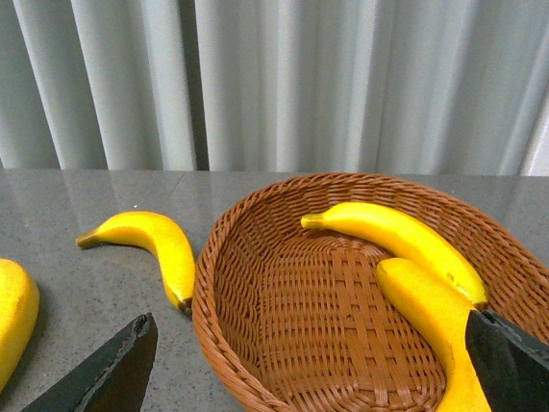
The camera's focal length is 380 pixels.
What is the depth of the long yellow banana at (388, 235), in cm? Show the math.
Physical size ≈ 16.0 cm
Endpoints: (328, 209), (478, 275)
Size in the image = √((478 - 328)² + (275 - 209)²) = 164 px
Distance = focal length × physical size / size in the image = 380 × 16.0 / 164 = 37.1 cm
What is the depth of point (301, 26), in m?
0.542
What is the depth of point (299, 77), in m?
0.577
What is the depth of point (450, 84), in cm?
57.9
